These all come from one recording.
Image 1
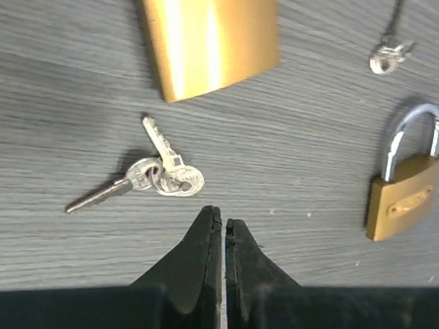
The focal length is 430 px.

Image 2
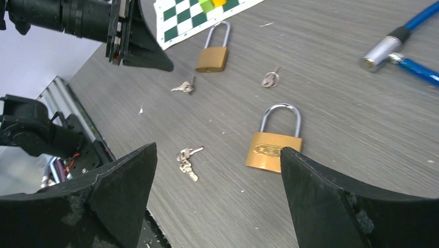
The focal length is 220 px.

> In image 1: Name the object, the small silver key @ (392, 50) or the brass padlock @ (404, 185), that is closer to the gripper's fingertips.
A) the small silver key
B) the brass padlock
A)
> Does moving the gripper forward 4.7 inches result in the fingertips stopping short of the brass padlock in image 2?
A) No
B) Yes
A)
